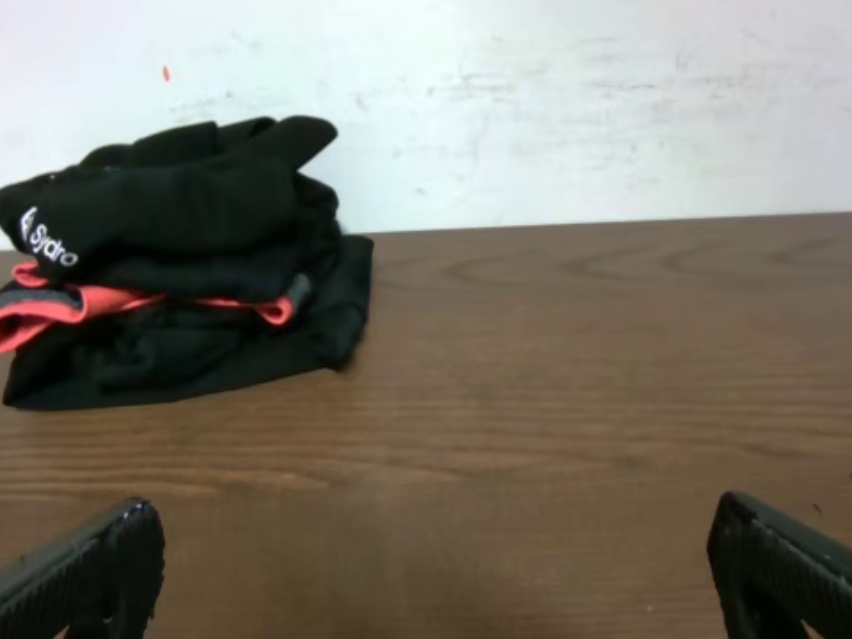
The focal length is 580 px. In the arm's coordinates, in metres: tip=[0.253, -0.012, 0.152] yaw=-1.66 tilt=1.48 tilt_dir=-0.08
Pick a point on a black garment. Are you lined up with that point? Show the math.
Black garment: at (192, 212)
Going straight down, the gripper lands: below the image
Gap right in the image ≈ -0.141 m
Gap up in the image ≈ 0.263 m
Image right, in the arm's axes = (cos(yaw), sin(yaw)) = (cos(-1.66), sin(-1.66)) = (-0.089, -0.996)
Image up, in the arm's axes = (-sin(yaw), cos(yaw)) = (0.996, -0.089)
Move = gap right × image right + gap up × image up = -0.141 × (-0.089, -0.996) + 0.263 × (0.996, -0.089) = (0.274, 0.117) m
New position = tip + move = (0.253, -0.012) + (0.274, 0.117) = (0.527, 0.105) m
Length of the move = √(0.274² + 0.117²) = 0.298 m
Lined up (within 0.02 m)? 0.298 ≥ 0.02, so no
